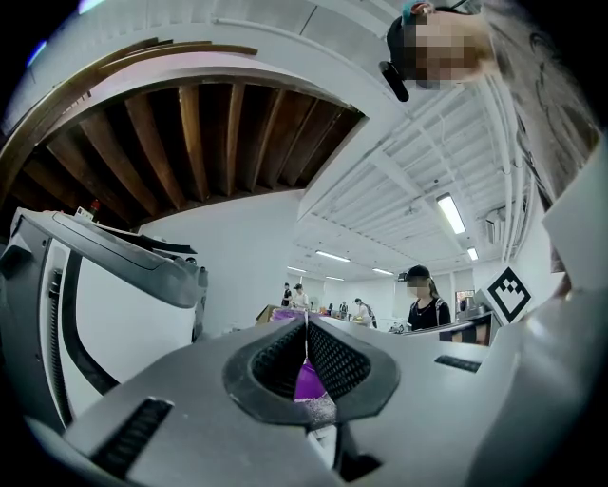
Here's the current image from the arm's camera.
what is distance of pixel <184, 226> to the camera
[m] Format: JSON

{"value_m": 1.226}

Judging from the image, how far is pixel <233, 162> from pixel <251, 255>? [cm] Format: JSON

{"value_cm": 95.0}

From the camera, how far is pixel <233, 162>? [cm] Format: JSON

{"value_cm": 111.1}

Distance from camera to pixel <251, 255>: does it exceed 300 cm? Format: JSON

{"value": false}

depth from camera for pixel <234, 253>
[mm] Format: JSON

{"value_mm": 1424}

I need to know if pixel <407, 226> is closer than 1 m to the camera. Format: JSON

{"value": false}

